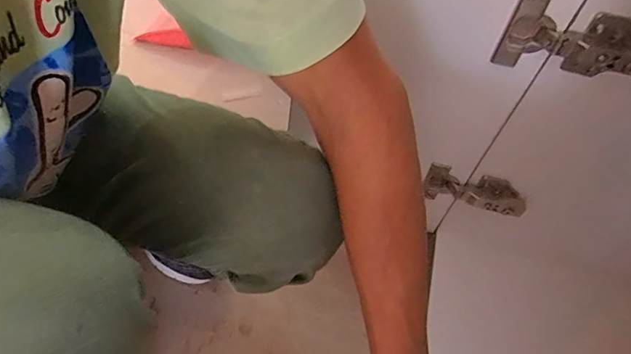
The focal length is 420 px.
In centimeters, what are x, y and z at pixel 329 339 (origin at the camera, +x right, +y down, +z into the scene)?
(1.8, 22.6, 57.3)

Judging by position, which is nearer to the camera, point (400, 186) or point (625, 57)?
point (400, 186)

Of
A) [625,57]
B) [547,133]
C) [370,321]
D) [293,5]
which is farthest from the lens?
[547,133]

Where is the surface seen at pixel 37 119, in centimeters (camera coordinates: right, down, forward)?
(-15.6, -3.2, 22.9)

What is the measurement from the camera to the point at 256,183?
0.907ft

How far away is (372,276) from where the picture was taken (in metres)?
0.288

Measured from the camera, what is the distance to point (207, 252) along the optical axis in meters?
0.285

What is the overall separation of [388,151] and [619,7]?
0.833ft

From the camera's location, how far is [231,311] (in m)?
0.577

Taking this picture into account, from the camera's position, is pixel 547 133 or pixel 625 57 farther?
pixel 547 133

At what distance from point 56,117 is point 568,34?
40.6cm

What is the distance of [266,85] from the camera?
93.4 cm

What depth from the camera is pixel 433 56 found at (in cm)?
43.9

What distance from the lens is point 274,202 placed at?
27.4cm

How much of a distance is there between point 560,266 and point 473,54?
365 mm

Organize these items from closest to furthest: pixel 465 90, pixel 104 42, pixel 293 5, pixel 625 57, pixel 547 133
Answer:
pixel 293 5 → pixel 104 42 → pixel 625 57 → pixel 465 90 → pixel 547 133

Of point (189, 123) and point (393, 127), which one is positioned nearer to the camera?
point (393, 127)

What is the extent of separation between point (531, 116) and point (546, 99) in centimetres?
3.8

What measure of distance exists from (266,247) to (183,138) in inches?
4.24

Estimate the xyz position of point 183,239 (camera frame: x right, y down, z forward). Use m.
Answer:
(-0.093, 0.044, 0.287)

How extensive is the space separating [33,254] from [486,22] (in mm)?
399

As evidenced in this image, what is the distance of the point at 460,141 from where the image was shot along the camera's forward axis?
0.499m

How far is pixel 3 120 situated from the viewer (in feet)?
0.637
